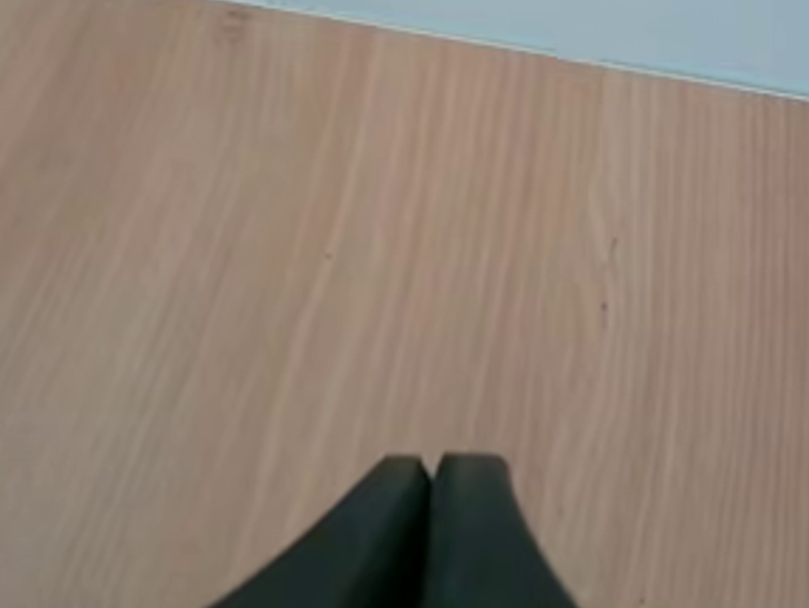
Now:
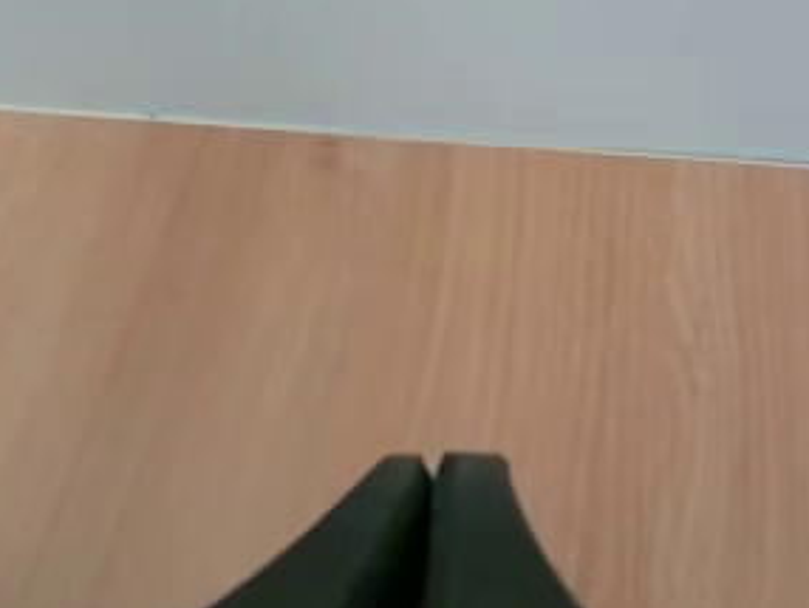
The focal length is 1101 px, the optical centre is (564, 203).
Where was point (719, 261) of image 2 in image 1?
[643, 178]
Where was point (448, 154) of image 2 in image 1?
[366, 37]
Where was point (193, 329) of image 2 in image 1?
[71, 198]
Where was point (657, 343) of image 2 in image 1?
[570, 257]
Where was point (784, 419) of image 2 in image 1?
[694, 347]
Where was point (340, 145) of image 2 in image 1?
[250, 16]
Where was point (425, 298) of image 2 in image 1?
[328, 187]
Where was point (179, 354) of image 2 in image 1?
[53, 224]
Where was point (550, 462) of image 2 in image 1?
[445, 371]
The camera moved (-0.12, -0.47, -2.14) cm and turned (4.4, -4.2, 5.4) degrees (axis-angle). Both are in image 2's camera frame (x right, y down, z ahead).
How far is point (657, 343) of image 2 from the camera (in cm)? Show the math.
Same point in image 1: (570, 257)
Lens distortion: small
Corrected for the turn = (570, 257) rotated by (-4.4, 4.2, -5.4) degrees = (660, 338)
Parallax in y = 338 - 343 = -5 px, too small to triangulate
Depth by eye ~ 36.2 cm
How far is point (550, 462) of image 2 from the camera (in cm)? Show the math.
Same point in image 1: (445, 371)
Lens distortion: small
Corrected for the turn = (445, 371) rotated by (-4.4, 4.2, -5.4) degrees = (545, 464)
Parallax in x = 545 - 550 = -5 px, too small to triangulate
Depth by eye ~ 33.6 cm
